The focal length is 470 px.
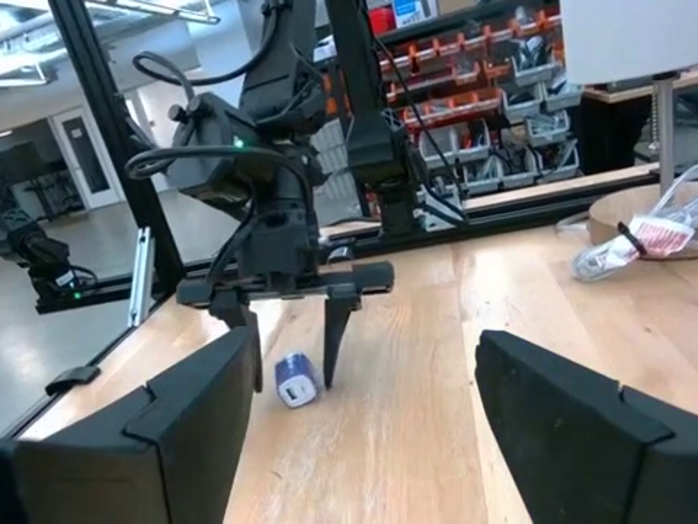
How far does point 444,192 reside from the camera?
69.4 cm

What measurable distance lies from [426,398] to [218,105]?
10.76 inches

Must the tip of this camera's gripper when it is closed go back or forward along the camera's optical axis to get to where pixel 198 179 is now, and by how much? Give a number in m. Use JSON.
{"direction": "forward", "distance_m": 0.226}

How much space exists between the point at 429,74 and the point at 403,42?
0.18m

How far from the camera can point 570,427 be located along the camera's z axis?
74mm

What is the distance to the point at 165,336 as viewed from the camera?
0.58 m

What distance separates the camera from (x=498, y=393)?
95 mm

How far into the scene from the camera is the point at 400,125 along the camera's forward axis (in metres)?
0.59

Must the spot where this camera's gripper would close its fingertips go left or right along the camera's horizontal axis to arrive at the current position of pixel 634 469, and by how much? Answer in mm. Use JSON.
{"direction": "right", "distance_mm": 33}

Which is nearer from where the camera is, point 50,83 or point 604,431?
point 604,431

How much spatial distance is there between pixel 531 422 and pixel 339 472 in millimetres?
250

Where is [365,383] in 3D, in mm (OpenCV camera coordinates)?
(13, 100, 389)

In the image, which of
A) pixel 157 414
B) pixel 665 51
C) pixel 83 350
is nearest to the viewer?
pixel 157 414

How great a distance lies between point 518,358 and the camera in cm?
8.8

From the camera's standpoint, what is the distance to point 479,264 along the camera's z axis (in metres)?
0.56

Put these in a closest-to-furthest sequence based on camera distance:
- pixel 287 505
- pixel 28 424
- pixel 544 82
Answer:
pixel 287 505, pixel 28 424, pixel 544 82

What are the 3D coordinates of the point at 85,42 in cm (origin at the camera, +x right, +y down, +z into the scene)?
(-35.6, -29.5, 60.6)

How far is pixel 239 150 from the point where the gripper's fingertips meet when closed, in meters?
0.26

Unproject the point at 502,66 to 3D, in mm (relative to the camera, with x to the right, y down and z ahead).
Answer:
(638, -819, 2010)

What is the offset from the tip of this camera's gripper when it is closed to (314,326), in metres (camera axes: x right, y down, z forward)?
(-0.041, 0.051, 0.396)

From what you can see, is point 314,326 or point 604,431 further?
point 314,326

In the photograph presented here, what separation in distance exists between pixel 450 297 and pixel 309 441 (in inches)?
8.96

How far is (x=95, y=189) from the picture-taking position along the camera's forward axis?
412.9 cm

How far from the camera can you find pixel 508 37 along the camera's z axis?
1962 mm

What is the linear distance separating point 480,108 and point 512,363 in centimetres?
220.2

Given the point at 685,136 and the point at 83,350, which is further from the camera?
the point at 685,136

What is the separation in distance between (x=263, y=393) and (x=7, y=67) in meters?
5.30
